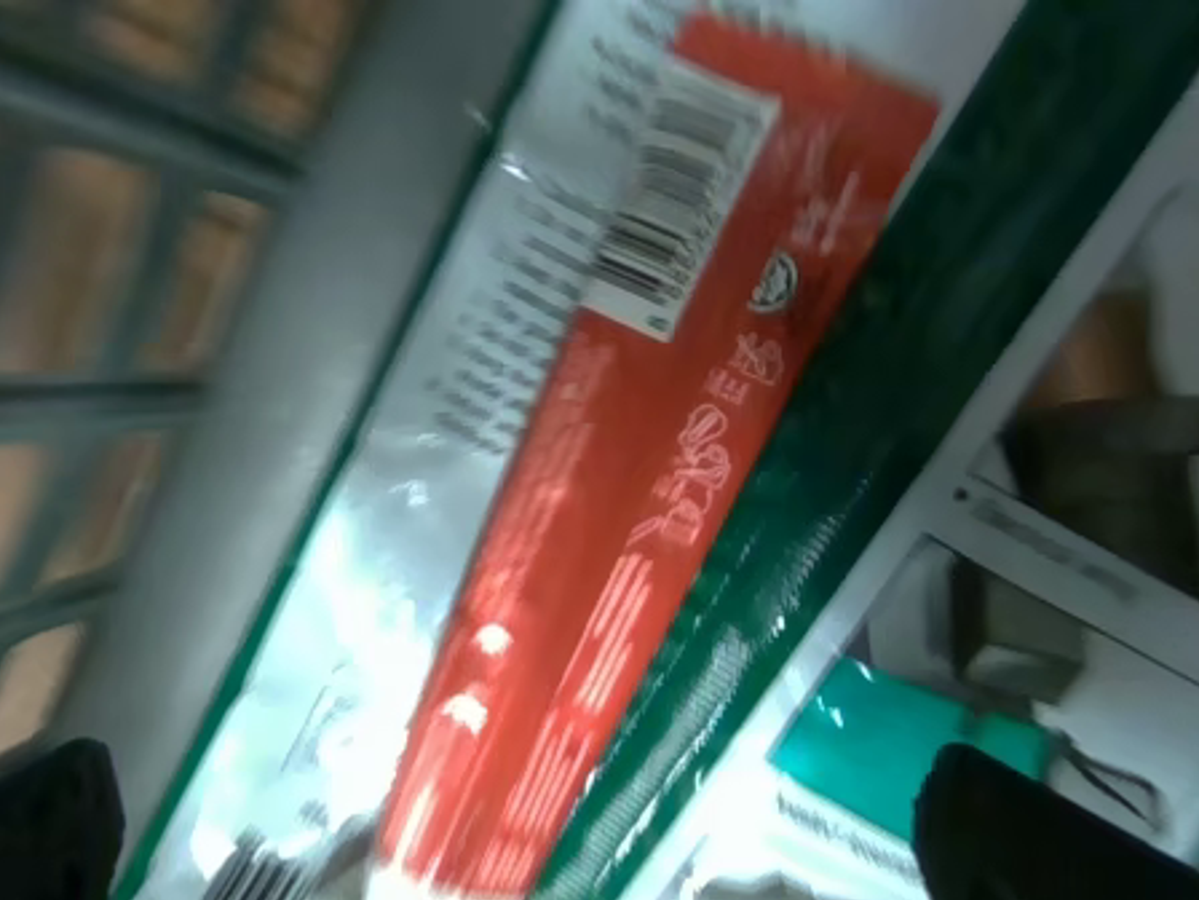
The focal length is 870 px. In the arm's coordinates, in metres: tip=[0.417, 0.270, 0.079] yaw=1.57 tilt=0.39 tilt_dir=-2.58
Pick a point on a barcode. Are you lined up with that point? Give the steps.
Barcode: at (707, 124)
Where the gripper would land: (559, 671)
Gap right in the image ~ 0.019 m
Gap up in the image ~ 0.079 m
Image right, in the arm's axes = (cos(yaw), sin(yaw)) = (cos(1.57), sin(1.57)) = (0.001, 1.000)
Image up, in the arm's axes = (-sin(yaw), cos(yaw)) = (-1.000, 0.001)
Move = gap right * image right + gap up * image up = 0.019 * (0.001, 1.000) + 0.079 * (-1.000, 0.001) = (-0.079, 0.019) m
New position = tip + move = (0.417, 0.270) + (-0.079, 0.019) = (0.338, 0.289) m
Length of the move = sqrt((-0.079)**2 + 0.019**2) = 0.081 m
Lined up (within 0.02 m)? 0.081 >= 0.02, so no
